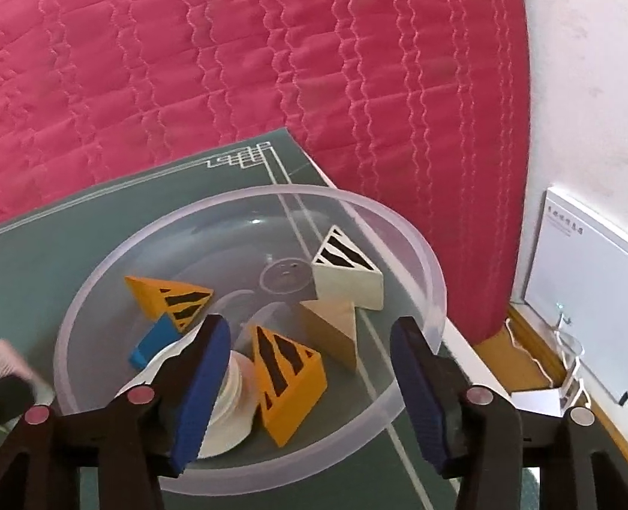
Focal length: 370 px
1. From this vantage point, how far off is the point at column 456, row 124, in centimetres? Answer in JSON.
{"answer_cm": 57.5}
2. Which sits further from the lens, the point at column 450, row 415 or the point at column 304, row 180? Answer in JSON.
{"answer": "point at column 304, row 180"}
3. How far into the scene is the point at column 531, row 440, counting from the camera, in centimetres? Answer in JSON.
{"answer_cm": 6.6}
4. Would you say the point at column 365, row 237 sits under 32 cm away from the camera? Answer in JSON.
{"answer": true}
5. camera to the point at column 612, row 361 distance pls
In centimetres, please. Answer in JSON.
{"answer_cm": 56.0}
6. how far away is the point at column 489, row 337 from the camera in this shot
In centimetres, please. Answer in JSON.
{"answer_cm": 96.4}
